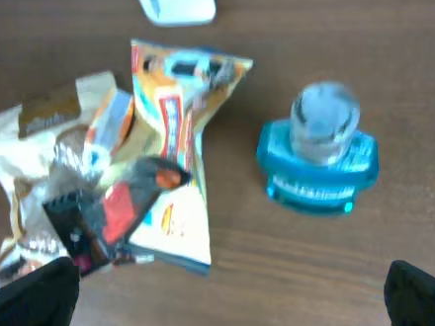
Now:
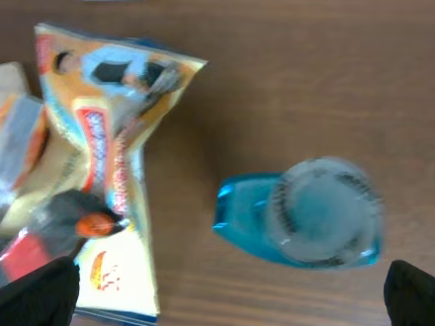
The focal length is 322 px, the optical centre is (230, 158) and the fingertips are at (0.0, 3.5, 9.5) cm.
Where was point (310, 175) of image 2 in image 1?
[316, 93]
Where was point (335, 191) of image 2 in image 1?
[332, 100]
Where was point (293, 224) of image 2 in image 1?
[305, 119]
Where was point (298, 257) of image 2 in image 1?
[308, 136]
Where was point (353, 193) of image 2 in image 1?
[344, 102]
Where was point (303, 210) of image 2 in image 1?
[310, 111]
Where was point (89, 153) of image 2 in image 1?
[165, 130]
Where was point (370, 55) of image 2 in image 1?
[390, 58]
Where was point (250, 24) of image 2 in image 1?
[291, 36]
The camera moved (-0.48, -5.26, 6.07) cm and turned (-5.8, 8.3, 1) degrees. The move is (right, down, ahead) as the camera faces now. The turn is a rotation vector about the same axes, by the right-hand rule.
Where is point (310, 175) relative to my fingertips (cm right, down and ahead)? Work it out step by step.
In image 1: (316, 93)
Lens distortion: small
Without the rotation = (316, 93) rotated by (5.8, -8.3, -1) degrees = (268, 59)
Shift in y = 59 - 175 = -116 px
Pixels from centre = 59 - 158 = -99 px
Depth = (focal length * move down - pixels from centre * move ahead) / shift = (322 * (-5.26) - (-99) * 6.07) / (-116) = (-1693.72 - (-600.93)) / (-116) = -1092.79 / (-116) = 9.4 cm
Right of the camera = (x - centre x) * depth / focal length = (310 - 230) * 9.4 / 322 = 2.3 cm
Down from the camera = (y - centre y) * depth / focal length = (175 - 158) * 9.4 / 322 = 0.5 cm
Offset = (right, down, depth) - fingertips = (2.3, 0.5, 9.4) - (0.0, 3.5, 9.5) = (2.3, -3.0, -0.1) cm
Between the fingers? no
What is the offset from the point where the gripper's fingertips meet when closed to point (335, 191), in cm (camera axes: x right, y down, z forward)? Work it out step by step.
In image 1: (332, 100)
Lens distortion: small
Without the rotation = (332, 100) rotated by (5.8, -8.3, -1) degrees = (283, 67)
Shift in y = 67 - 191 = -124 px
Pixels from centre = 67 - 158 = -91 px
Depth = (focal length * move down - pixels from centre * move ahead) / shift = (322 * (-5.26) - (-91) * 6.07) / (-124) = (-1693.72 - (-552.37)) / (-124) = -1141.35 / (-124) = 9.2 cm
Right of the camera = (x - centre x) * depth / focal length = (335 - 230) * 9.2 / 322 = 3.0 cm
Down from the camera = (y - centre y) * depth / focal length = (191 - 158) * 9.2 / 322 = 0.9 cm
Offset = (right, down, depth) - fingertips = (3.0, 0.9, 9.2) - (0.0, 3.5, 9.5) = (3.0, -2.6, -0.3) cm
Between the fingers? no
